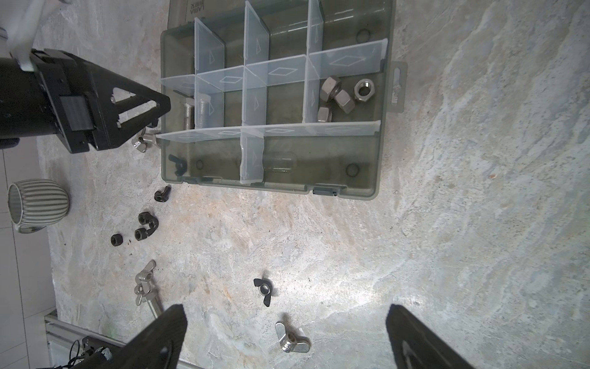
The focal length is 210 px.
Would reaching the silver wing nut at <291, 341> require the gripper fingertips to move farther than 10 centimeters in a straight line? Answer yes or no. Yes.
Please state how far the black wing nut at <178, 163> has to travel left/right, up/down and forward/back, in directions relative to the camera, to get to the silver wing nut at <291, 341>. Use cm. 17.9 to the right, 24.0 down and 4.1 back
